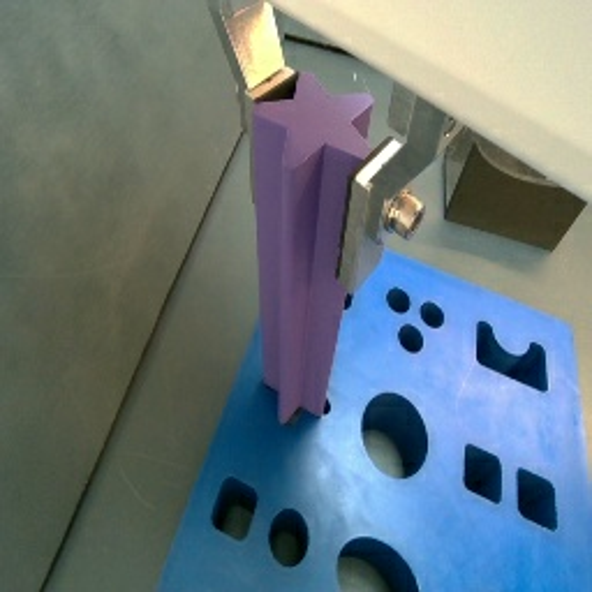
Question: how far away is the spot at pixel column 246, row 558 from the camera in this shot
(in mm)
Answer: 196 mm.

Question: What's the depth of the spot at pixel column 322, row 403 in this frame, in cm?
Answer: 21.6 cm.

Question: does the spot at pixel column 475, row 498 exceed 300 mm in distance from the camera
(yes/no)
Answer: No.

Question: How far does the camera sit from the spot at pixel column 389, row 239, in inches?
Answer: 15.1 in.

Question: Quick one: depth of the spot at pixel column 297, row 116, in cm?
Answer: 12.8 cm.

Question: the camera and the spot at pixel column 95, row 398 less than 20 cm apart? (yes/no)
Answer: No.

